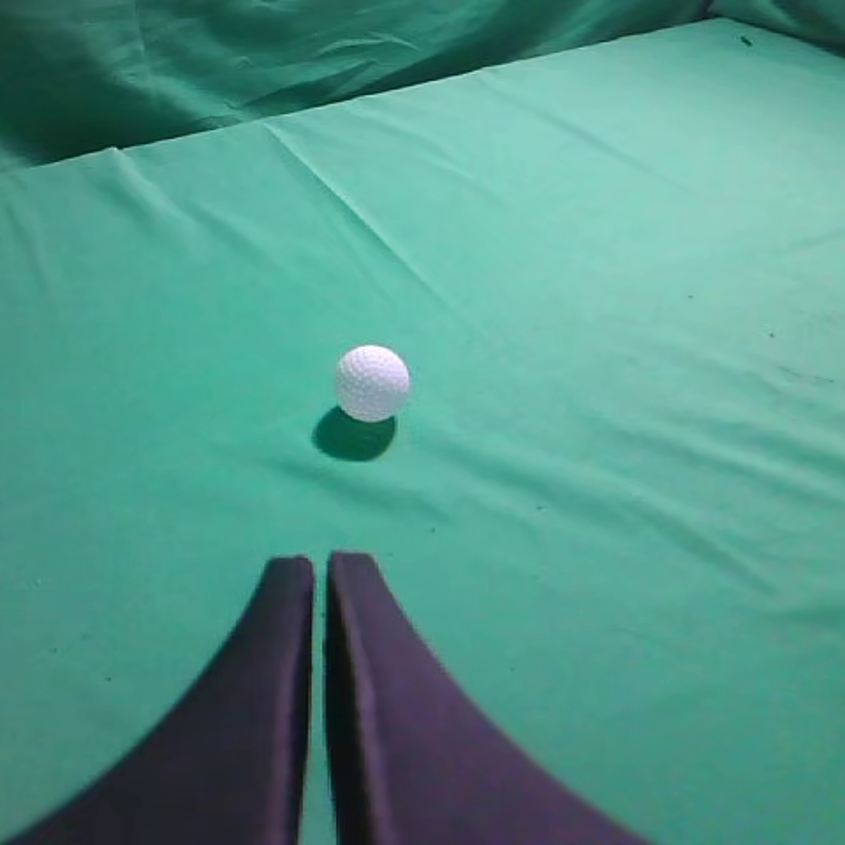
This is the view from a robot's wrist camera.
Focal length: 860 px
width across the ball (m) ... 0.04
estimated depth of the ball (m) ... 0.44
